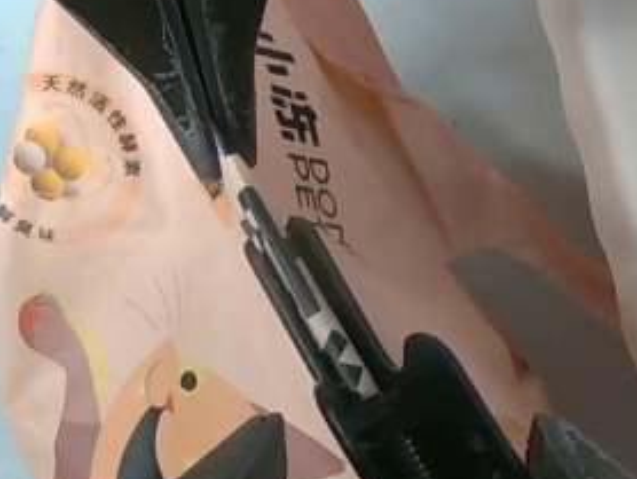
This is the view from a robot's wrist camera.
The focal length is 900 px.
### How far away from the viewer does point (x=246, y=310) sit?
It's 19.5 cm away.

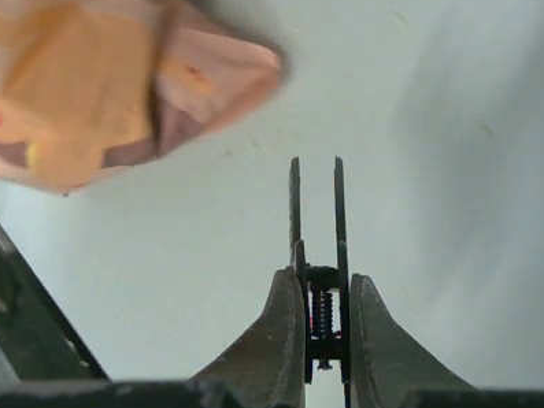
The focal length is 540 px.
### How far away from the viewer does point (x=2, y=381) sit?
It's 64.5 cm away.

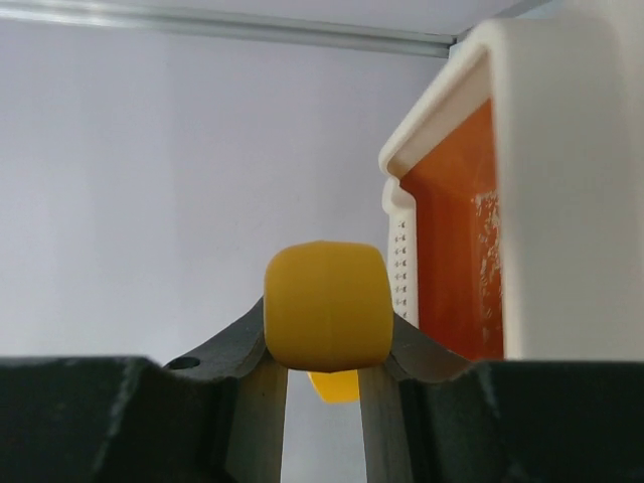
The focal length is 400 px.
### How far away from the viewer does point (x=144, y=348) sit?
It's 74.4 cm away.

